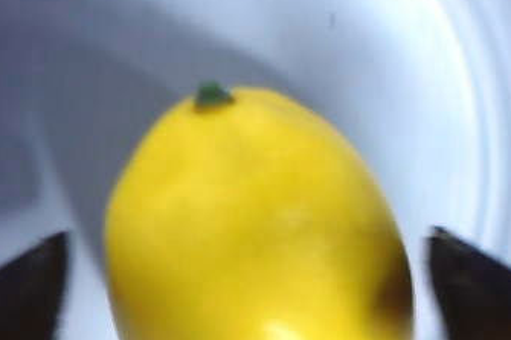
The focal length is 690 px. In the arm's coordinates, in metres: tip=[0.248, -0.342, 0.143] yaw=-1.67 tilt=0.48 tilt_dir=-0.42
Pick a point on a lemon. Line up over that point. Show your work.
Lemon: at (264, 279)
Where the gripper would land: (250, 252)
Gap right in the image ≈ -0.001 m
Gap up in the image ≈ -0.002 m
Image right, in the arm's axes = (cos(yaw), sin(yaw)) = (cos(-1.67), sin(-1.67)) = (-0.099, -0.995)
Image up, in the arm's axes = (-sin(yaw), cos(yaw)) = (0.995, -0.099)
Move = gap right · image right + gap up · image up = -0.001 · (-0.099, -0.995) + (-0.002) · (0.995, -0.099) = (-0.002, 0.001) m
New position = tip + move = (0.248, -0.342) + (-0.002, 0.001) = (0.246, -0.341) m
Length of the move = √((-0.002)² + 0.001²) = 0.002 m
Lined up before moving (within 0.02 m)? 0.002 < 0.02, so yes
